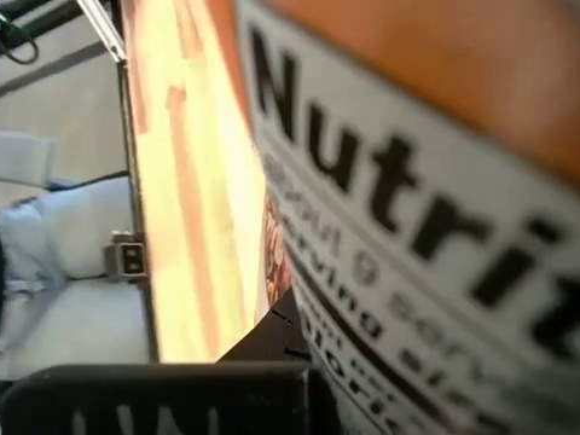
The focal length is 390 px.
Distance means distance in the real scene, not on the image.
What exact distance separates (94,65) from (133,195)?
4.734 feet

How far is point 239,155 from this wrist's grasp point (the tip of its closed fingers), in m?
0.433

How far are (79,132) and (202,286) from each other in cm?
148.9

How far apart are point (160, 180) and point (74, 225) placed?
14.51 inches

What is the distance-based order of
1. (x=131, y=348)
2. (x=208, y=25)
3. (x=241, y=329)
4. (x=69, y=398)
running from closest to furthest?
(x=69, y=398), (x=241, y=329), (x=208, y=25), (x=131, y=348)

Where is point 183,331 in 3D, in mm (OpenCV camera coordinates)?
(-143, 153, 530)

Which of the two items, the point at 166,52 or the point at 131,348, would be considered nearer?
the point at 166,52

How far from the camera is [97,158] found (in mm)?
1641

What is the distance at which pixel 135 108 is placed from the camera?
0.598m

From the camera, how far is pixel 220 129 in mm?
538

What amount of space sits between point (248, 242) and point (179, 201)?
0.123 m

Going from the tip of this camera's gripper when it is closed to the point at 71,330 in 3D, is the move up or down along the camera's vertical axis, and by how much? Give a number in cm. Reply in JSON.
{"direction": "down", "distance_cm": 20.3}

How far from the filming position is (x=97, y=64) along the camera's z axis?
1.717 metres

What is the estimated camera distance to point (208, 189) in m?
0.536

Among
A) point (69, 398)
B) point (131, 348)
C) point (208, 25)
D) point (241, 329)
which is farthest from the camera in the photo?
point (131, 348)

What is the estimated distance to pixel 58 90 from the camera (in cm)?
179.1

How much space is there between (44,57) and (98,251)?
1.529 meters

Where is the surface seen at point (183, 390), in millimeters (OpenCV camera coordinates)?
(-10, 16, 35)

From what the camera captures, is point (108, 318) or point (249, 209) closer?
point (249, 209)

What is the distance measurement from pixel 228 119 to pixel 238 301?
24.2cm

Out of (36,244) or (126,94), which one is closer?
(126,94)

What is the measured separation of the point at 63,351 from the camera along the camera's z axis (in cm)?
77.0

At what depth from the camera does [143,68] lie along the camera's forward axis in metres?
0.601

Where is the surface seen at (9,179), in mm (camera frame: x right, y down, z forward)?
(-554, -75, 786)

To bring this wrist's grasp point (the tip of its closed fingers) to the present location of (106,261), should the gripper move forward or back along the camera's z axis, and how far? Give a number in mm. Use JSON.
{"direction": "forward", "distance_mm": 407}

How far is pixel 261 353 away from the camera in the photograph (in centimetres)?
6.1

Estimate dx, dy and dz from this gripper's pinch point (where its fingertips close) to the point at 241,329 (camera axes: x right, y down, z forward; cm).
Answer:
(-7.5, 12.3, 39.1)
